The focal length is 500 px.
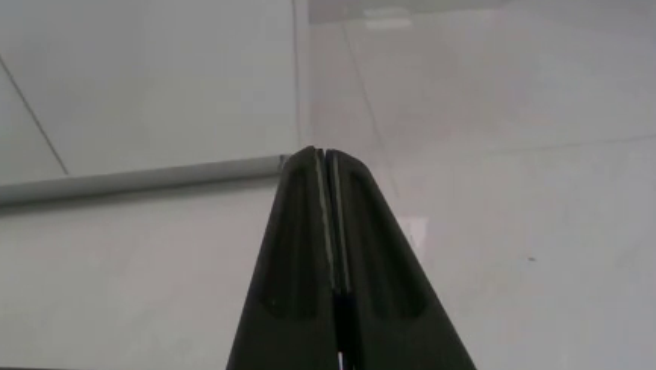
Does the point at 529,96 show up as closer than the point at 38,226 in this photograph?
No

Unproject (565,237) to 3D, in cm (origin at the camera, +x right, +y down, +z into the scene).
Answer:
(40.9, 9.2, 89.3)

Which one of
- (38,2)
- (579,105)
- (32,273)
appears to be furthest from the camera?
(579,105)

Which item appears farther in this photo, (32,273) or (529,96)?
(529,96)

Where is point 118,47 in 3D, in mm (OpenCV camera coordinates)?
(-283, -185, 645)

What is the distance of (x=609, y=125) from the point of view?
108.1 centimetres

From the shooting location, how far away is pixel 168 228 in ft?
2.807

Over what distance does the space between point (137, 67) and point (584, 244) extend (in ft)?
2.572

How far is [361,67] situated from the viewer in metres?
1.179

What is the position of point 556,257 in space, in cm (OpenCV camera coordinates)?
(38.2, 12.2, 86.6)

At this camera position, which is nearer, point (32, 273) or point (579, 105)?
point (32, 273)

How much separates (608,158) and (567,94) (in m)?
0.191

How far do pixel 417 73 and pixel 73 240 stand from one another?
0.818 metres

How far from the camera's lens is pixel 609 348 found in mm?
766

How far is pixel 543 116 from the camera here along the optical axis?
1.094 meters

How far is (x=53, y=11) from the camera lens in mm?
587

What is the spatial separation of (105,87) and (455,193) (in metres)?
0.633

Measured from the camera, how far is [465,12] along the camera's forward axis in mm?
1341

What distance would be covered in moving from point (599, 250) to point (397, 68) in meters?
0.574

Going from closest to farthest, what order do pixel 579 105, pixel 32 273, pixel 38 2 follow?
pixel 38 2 → pixel 32 273 → pixel 579 105

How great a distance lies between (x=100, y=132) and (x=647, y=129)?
42.04 inches

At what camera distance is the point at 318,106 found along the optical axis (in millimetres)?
1087

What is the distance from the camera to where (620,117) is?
3.595 ft
